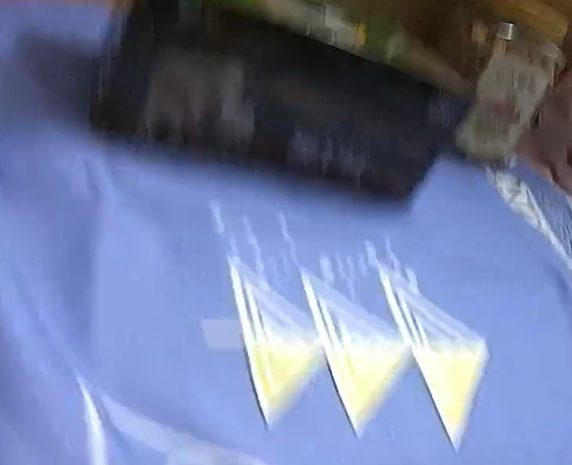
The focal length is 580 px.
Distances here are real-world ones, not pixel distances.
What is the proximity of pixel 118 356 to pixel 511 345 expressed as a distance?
20.5cm

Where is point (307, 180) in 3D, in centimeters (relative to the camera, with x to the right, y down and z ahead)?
(1.1, -2.9, 31.9)

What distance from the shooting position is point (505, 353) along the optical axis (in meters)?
0.28

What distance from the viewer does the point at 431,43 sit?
19.96 inches

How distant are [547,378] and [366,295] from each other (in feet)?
0.37

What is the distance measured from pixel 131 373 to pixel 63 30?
0.855ft

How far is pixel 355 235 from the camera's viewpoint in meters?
0.30

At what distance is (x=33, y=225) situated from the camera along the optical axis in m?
0.20

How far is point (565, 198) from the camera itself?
1.690 feet

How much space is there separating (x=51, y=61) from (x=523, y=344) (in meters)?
0.31

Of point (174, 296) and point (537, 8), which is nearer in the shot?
point (174, 296)

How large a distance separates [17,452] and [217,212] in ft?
0.48

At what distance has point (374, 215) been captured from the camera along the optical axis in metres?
0.32

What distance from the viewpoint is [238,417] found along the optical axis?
0.593 feet

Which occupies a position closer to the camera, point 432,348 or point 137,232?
point 137,232

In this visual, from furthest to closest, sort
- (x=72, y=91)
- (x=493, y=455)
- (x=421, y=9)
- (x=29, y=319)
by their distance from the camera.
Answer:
(x=421, y=9), (x=72, y=91), (x=493, y=455), (x=29, y=319)

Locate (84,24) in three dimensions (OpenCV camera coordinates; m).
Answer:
(-0.136, -0.144, 0.358)

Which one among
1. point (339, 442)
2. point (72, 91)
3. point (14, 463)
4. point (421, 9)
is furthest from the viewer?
point (421, 9)

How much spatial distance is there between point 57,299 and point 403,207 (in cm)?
23.0

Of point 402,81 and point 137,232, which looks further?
point 402,81

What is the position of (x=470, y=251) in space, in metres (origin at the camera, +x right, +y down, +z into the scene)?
(0.112, 0.010, 0.346)

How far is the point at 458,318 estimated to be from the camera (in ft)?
0.93

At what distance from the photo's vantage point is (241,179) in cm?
29.1
